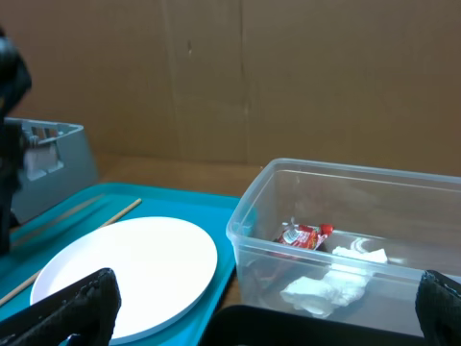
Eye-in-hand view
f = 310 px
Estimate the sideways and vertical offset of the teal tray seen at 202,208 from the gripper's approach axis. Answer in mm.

Left by 102 millimetres, down by 182 millimetres

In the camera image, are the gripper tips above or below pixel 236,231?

Below

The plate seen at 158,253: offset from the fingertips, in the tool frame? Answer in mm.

Left by 132 millimetres, down by 176 millimetres, forward by 229 millimetres

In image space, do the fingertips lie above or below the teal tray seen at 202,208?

Below

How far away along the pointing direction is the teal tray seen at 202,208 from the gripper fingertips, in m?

0.35 metres

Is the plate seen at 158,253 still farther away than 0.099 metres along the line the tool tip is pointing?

Yes

